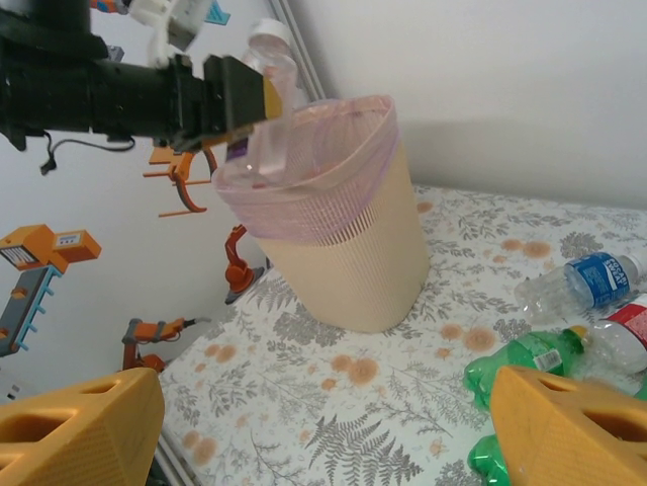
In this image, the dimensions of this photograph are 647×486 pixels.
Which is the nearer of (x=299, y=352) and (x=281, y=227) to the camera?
(x=281, y=227)

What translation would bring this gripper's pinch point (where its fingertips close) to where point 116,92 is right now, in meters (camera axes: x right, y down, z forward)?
(-0.155, -0.145, 0.200)

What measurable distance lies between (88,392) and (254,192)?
428mm

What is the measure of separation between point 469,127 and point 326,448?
2.098 feet

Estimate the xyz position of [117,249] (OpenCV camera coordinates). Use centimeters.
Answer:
(-39.3, 1.4, 75.4)

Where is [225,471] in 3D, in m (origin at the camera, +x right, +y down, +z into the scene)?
(-0.139, 0.322, 0.555)

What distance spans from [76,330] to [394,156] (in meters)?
0.650

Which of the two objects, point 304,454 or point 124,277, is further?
point 124,277

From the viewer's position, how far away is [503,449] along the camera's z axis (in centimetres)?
8.9

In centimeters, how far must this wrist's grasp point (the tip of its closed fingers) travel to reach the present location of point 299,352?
60.0

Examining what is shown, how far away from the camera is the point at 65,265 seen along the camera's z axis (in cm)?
70.0

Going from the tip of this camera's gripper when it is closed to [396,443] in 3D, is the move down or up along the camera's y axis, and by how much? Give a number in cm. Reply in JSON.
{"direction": "down", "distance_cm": 21.6}

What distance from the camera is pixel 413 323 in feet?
2.048

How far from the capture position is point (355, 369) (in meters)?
0.602

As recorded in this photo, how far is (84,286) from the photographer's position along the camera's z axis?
2.381ft

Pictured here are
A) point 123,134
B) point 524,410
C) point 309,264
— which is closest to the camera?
point 524,410

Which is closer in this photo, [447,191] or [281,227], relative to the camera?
[281,227]

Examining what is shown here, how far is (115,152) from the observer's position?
2.369ft

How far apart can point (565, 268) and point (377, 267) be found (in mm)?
248

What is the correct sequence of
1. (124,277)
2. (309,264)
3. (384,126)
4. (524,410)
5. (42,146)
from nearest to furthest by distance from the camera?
(524,410) < (384,126) < (309,264) < (42,146) < (124,277)

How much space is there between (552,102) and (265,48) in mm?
516

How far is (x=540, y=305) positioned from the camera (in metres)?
0.521

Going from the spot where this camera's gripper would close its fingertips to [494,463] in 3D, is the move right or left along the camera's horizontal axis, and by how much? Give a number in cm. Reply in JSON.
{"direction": "right", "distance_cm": 16.5}

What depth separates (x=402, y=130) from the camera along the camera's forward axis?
92.4 cm

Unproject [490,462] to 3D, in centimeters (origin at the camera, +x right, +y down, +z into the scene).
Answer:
(16.3, 21.6, 38.7)

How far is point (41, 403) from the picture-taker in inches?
2.88

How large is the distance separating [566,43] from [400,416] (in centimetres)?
58.7
